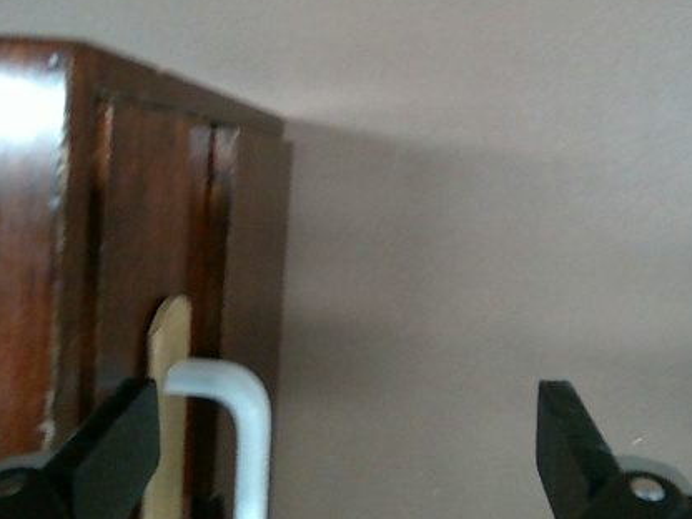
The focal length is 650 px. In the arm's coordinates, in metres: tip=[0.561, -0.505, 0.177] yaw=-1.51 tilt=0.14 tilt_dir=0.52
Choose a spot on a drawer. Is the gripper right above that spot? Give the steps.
Drawer: at (168, 265)
Going straight down, the gripper lands at: (391, 298)
Offset right in the picture ≈ -0.061 m
Offset up in the picture ≈ 0.035 m
Picture right, in the arm's axes = (cos(yaw), sin(yaw)) = (cos(-1.51), sin(-1.51)) = (0.061, -0.998)
Picture up, in the arm's axes = (-sin(yaw), cos(yaw)) = (0.998, 0.061)
Move = offset right * picture right + offset up * picture up = -0.061 * (0.061, -0.998) + 0.035 * (0.998, 0.061) = (0.031, 0.063) m
New position = tip + move = (0.561, -0.505) + (0.031, 0.063) = (0.592, -0.442) m
Length of the move = sqrt(0.031^2 + 0.063^2) = 0.070 m
Lined up (within 0.02 m)? 0.070 >= 0.02, so no
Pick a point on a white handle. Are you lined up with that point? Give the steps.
White handle: at (252, 449)
Going straight down, the gripper lands at: (391, 298)
Offset right in the picture ≈ -0.034 m
Offset up in the picture ≈ -0.023 m
Picture right, in the arm's axes = (cos(yaw), sin(yaw)) = (cos(-1.51), sin(-1.51)) = (0.061, -0.998)
Picture up, in the arm's axes = (-sin(yaw), cos(yaw)) = (0.998, 0.061)
Move = offset right * picture right + offset up * picture up = -0.034 * (0.061, -0.998) + (-0.023) * (0.998, 0.061) = (-0.025, 0.033) m
New position = tip + move = (0.561, -0.505) + (-0.025, 0.033) = (0.536, -0.472) m
Length of the move = sqrt((-0.025)^2 + 0.033^2) = 0.041 m
Lined up (within 0.02 m)? 0.041 >= 0.02, so no
